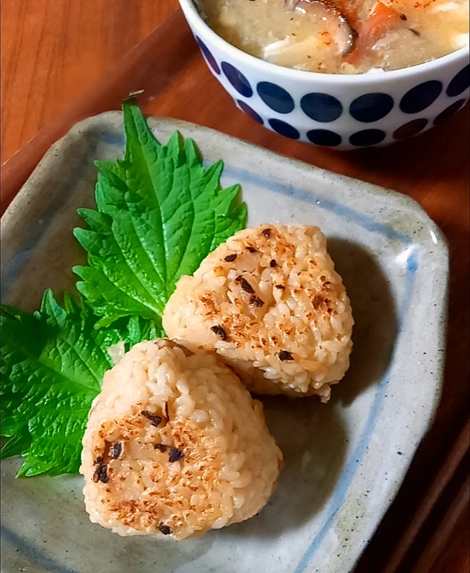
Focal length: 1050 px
the grilled rice ball at pixel (175, 445)_width: 0.066 m
nearer item, the grilled rice ball at pixel (175, 445) vs the shiso leaf at pixel (151, 223): the grilled rice ball
